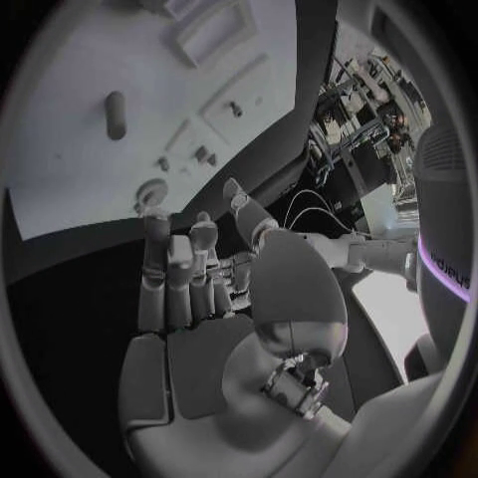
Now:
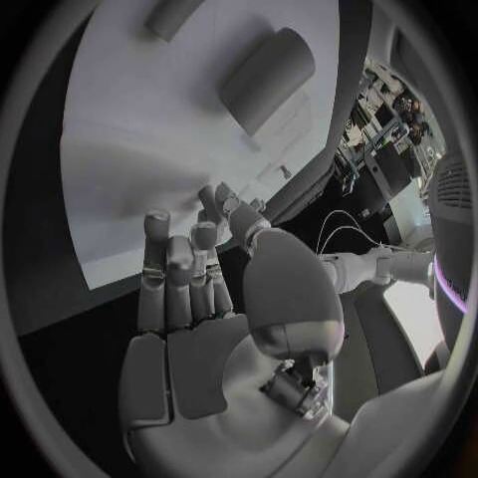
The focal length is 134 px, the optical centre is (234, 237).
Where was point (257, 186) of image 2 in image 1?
[201, 127]
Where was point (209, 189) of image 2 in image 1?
[119, 96]
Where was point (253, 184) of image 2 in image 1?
[195, 122]
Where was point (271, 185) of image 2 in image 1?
[224, 135]
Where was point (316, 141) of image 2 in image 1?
[279, 91]
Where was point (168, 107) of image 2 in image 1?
out of view
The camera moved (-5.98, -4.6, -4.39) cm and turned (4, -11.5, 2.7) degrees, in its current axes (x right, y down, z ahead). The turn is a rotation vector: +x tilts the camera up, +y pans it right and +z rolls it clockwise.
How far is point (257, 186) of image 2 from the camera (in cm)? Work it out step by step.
In image 1: (201, 127)
Lens distortion: too large to triangulate
Depth ≈ 23.7 cm
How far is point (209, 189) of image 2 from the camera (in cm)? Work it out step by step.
In image 1: (119, 96)
Lens distortion: too large to triangulate
Depth ≈ 12.9 cm
